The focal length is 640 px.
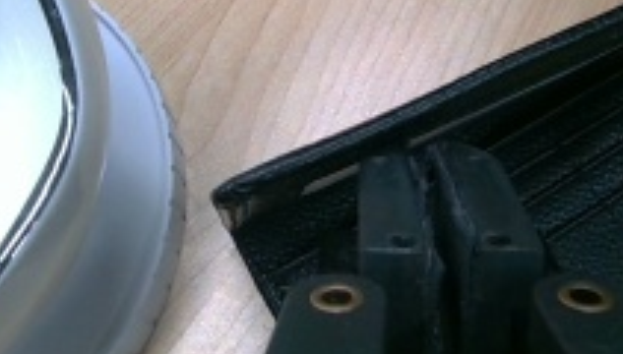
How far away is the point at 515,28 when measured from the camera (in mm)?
210

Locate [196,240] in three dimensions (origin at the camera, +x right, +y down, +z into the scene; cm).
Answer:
(-3.2, 1.8, 18.4)

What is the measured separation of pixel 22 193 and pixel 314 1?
0.107 m

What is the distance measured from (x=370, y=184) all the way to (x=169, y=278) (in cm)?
9.9

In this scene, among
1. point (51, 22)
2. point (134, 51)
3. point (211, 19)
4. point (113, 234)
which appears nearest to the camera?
point (51, 22)

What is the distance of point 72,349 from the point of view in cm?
16.2

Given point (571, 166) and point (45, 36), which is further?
point (571, 166)

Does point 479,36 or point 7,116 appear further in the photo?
point 479,36

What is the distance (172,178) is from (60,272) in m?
0.055

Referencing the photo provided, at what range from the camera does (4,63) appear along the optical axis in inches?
6.88

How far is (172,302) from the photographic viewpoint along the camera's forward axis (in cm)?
17.8

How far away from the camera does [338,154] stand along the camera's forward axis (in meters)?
0.123

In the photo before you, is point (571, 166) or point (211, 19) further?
point (211, 19)

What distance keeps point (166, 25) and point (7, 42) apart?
53 mm

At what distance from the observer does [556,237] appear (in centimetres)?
17.3

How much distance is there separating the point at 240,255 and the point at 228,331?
2.1cm

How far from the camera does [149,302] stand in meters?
0.169

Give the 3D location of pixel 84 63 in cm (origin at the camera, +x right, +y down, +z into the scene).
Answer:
(-4.3, -2.2, 12.4)

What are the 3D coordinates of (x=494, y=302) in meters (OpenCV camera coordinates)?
(0.022, 0.015, 0.077)

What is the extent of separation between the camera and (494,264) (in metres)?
0.076

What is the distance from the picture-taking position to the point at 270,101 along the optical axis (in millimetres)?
200

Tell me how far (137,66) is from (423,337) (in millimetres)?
138

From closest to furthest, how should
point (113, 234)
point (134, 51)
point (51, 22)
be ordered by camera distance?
point (51, 22), point (113, 234), point (134, 51)
